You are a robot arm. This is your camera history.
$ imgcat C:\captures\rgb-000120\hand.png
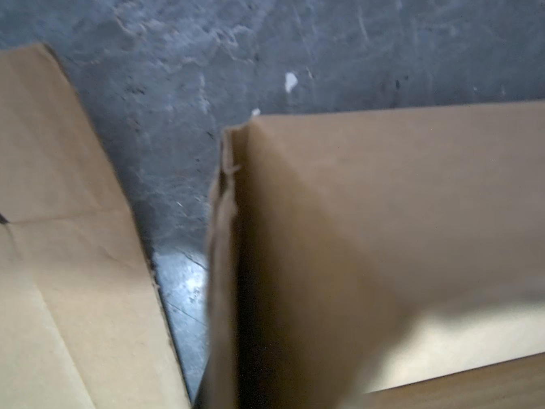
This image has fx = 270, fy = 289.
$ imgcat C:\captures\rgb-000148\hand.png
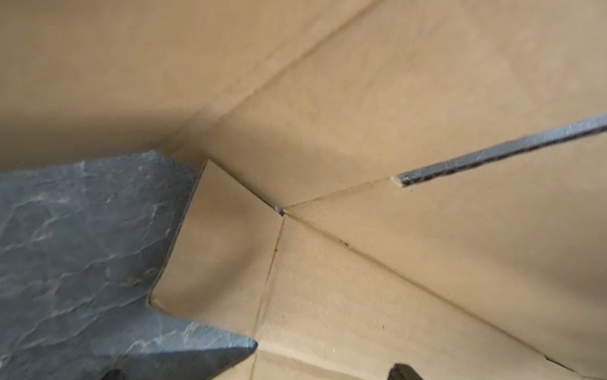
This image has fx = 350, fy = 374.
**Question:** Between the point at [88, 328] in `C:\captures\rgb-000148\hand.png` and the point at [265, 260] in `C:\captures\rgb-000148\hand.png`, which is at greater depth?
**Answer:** The point at [265, 260] in `C:\captures\rgb-000148\hand.png` is more distant.

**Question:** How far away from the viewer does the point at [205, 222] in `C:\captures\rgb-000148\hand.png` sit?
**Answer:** Somewhere near 4.7 inches.

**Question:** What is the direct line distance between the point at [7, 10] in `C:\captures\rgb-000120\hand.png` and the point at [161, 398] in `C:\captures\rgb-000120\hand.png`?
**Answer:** Approximately 6.2 inches.

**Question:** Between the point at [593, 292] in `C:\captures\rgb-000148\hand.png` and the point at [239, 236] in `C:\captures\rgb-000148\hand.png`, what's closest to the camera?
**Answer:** The point at [239, 236] in `C:\captures\rgb-000148\hand.png` sits closer.

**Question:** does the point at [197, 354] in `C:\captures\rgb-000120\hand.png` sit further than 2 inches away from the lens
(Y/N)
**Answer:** Y

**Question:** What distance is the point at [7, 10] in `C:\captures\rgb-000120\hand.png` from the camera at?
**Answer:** Its depth is about 2.7 inches.

